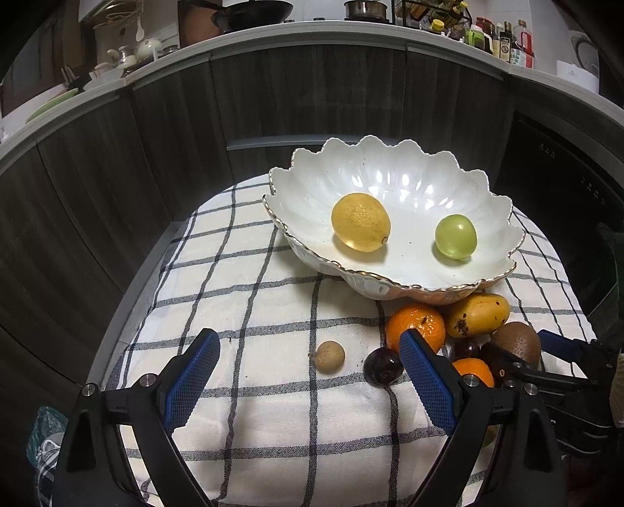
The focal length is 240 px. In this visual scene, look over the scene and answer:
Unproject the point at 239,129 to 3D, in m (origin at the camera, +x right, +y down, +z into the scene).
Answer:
(-0.238, -0.459, 0.701)

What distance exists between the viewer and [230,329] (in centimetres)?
20.0

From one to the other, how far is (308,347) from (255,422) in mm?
75

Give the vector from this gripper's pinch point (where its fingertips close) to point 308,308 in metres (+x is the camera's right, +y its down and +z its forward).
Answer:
(0.000, 0.005, 0.083)

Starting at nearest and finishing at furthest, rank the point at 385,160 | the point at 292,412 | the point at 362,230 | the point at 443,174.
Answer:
the point at 292,412, the point at 362,230, the point at 443,174, the point at 385,160

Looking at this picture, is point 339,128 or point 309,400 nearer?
point 309,400

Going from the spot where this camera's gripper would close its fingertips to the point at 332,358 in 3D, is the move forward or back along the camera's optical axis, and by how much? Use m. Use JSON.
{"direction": "forward", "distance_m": 0.032}

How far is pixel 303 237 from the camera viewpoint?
24.1 cm

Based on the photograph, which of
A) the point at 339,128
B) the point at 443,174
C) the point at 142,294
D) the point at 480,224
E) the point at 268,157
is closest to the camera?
the point at 480,224

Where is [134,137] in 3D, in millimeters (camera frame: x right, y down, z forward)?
(-693, -504, 663)

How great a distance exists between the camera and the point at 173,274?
248 millimetres

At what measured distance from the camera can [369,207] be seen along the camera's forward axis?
0.216 metres

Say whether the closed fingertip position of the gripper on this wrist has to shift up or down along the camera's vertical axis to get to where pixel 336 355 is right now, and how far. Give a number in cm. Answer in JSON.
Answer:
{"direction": "down", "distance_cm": 3.1}

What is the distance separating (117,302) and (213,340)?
0.915 metres

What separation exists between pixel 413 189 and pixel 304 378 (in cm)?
29.7

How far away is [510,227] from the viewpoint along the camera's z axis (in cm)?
19.1

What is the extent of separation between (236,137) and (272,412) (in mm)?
824

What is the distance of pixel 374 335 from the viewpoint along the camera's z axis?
0.192 metres

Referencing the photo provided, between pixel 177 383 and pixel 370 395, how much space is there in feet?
0.455

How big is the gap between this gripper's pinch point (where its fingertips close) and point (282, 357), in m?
0.068

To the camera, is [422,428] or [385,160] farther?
[385,160]

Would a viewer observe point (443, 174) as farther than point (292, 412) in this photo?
Yes

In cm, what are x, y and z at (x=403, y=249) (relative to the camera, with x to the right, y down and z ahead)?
(10.3, -1.7, 25.0)

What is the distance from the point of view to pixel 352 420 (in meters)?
0.143

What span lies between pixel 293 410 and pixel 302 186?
24.7cm

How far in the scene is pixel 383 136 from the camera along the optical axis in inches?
26.60

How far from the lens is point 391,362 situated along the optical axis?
5.97 inches
